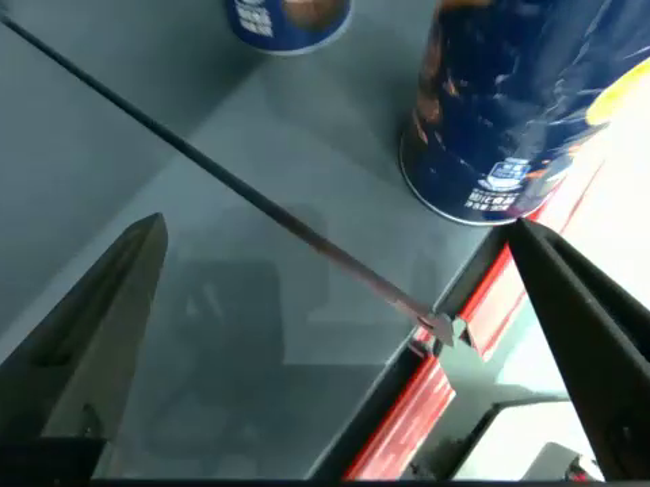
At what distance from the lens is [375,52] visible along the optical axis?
22.1 cm

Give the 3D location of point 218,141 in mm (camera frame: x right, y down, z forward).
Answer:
(-50, -48, 208)

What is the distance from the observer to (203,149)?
207 millimetres

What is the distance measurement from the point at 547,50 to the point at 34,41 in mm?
255

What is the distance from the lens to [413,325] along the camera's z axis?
173mm

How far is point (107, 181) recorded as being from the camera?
204 millimetres

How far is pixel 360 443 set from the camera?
0.535ft

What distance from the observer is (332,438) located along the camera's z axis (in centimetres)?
16.0

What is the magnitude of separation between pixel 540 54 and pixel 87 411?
0.404 ft

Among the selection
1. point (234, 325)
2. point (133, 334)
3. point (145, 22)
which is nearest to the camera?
point (133, 334)

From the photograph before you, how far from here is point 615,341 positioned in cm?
8.7

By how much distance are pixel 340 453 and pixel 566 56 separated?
0.141 m

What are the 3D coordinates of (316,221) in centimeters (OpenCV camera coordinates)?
(-0.4, -0.9, 19.1)

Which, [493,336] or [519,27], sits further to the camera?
[493,336]

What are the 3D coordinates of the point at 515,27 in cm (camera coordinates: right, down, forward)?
(4.4, -5.0, 10.6)

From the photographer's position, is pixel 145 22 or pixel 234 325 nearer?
pixel 234 325

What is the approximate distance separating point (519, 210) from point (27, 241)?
0.211m

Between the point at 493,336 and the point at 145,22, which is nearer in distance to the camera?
the point at 493,336

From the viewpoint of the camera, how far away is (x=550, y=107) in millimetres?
120

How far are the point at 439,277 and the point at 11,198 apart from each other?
19.7cm

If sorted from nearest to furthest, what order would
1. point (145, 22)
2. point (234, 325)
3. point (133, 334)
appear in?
point (133, 334)
point (234, 325)
point (145, 22)

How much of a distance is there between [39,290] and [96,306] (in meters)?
0.126

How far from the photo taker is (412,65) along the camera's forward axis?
0.713ft
